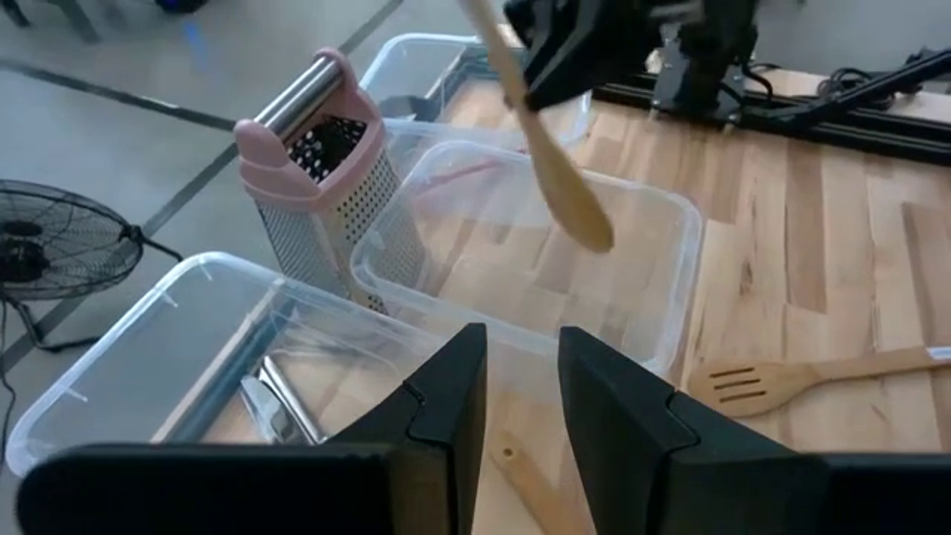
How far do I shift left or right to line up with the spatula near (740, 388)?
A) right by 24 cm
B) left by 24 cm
A
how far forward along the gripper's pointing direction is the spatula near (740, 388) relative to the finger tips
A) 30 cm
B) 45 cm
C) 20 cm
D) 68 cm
A
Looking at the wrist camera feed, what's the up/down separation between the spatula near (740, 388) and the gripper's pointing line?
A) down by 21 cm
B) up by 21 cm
A
